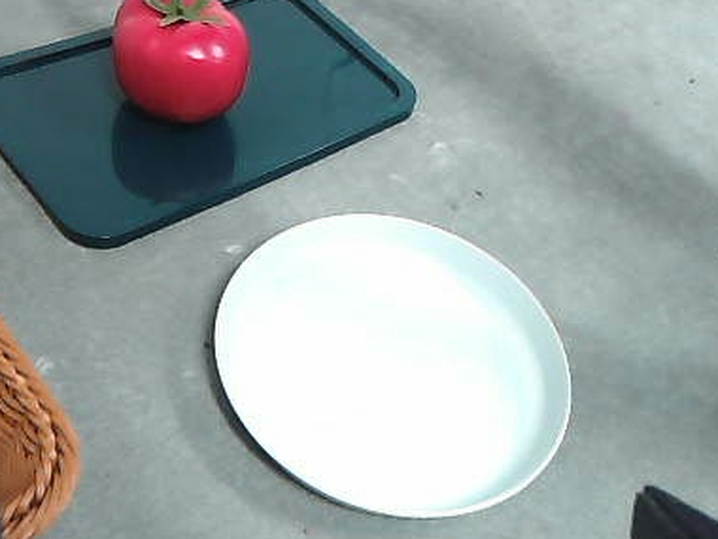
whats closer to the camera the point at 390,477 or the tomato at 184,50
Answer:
point at 390,477
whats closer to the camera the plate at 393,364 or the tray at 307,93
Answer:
plate
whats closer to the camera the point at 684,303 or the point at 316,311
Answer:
point at 316,311
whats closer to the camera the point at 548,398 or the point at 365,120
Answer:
point at 548,398
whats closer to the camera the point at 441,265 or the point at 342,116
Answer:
point at 441,265
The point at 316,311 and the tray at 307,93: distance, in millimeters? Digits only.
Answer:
189
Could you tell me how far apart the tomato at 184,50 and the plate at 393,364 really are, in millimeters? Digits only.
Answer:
217
